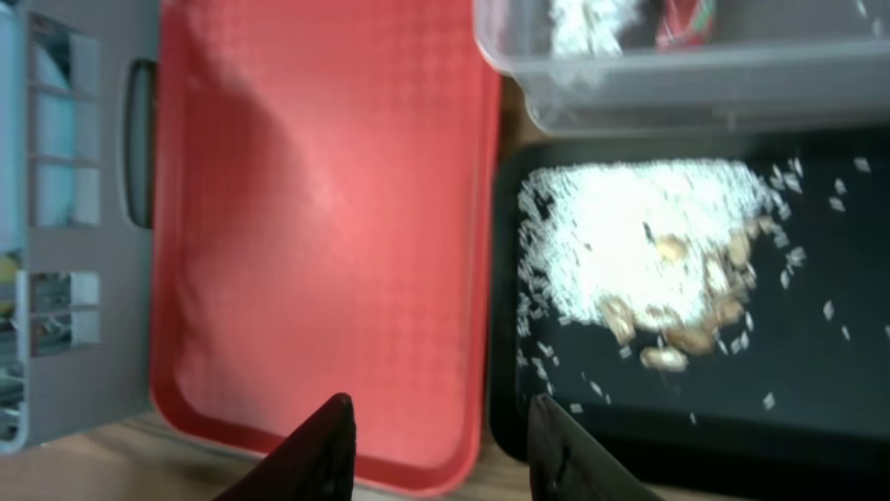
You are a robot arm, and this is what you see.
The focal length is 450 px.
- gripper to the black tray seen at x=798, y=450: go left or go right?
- Should be right.
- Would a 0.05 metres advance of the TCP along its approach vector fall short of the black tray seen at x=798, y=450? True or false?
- true
